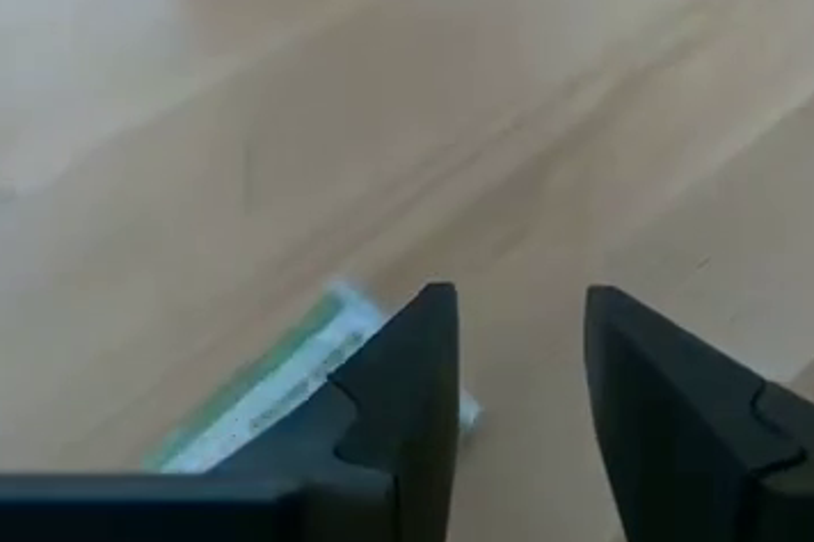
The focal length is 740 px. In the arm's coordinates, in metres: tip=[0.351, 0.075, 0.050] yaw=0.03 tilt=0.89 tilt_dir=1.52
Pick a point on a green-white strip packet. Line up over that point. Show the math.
Green-white strip packet: at (284, 376)
Where the gripper would land: (485, 416)
Offset right in the picture: about -0.043 m
Offset up in the picture: about 0.008 m
Picture right, in the arm's axes = (cos(yaw), sin(yaw)) = (cos(0.03), sin(0.03)) = (1.000, 0.030)
Picture up, in the arm's axes = (-sin(yaw), cos(yaw)) = (-0.030, 1.000)
Move = offset right * picture right + offset up * picture up = -0.043 * (1.000, 0.030) + 0.008 * (-0.030, 1.000) = (-0.043, 0.007) m
Target = tip + move = (0.351, 0.075) + (-0.043, 0.007) = (0.308, 0.082) m
Length of the move = sqrt((-0.043)^2 + 0.007^2) = 0.044 m
Lined up before moving (within 0.02 m)? 0.044 >= 0.02, so no
